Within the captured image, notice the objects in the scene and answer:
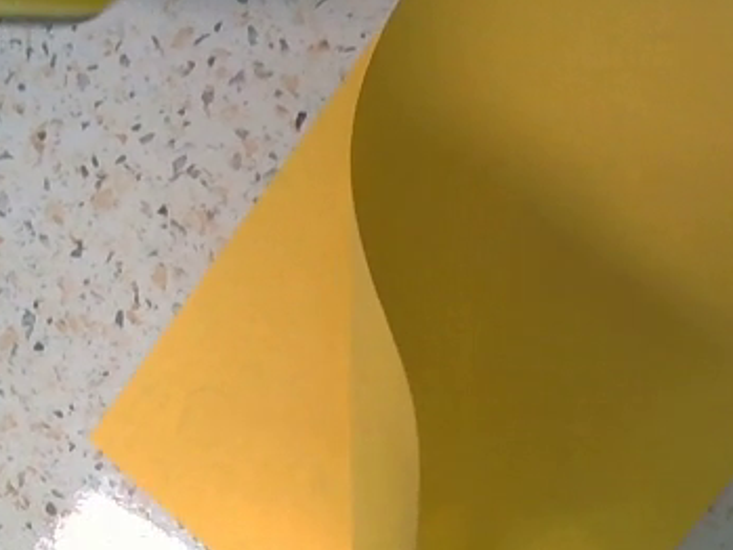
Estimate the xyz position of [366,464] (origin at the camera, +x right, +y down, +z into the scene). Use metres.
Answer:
(0.000, 0.035, 0.148)

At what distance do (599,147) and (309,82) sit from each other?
0.056m

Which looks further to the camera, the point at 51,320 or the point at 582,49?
the point at 51,320

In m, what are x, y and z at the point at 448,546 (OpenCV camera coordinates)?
(0.014, 0.048, 0.141)

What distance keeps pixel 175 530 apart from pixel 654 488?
89 millimetres

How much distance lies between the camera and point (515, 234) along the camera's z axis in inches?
5.71

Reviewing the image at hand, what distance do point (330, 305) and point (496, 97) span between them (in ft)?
0.159

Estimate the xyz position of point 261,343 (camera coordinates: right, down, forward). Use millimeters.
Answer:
(-20, 13, 157)

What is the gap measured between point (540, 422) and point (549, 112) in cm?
5.5

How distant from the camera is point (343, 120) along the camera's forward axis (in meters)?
0.157

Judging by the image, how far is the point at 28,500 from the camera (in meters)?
0.167

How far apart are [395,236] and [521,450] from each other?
44 mm

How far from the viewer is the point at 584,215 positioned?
142mm

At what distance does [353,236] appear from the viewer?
0.154 meters

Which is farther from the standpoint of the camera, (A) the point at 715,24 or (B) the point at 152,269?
(B) the point at 152,269

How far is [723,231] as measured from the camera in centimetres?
13.6

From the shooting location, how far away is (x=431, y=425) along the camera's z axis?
5.70 inches

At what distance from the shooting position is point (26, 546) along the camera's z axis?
16.6 cm

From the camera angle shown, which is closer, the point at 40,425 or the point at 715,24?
the point at 715,24

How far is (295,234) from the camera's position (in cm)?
15.8

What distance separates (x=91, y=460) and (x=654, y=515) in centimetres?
10.7
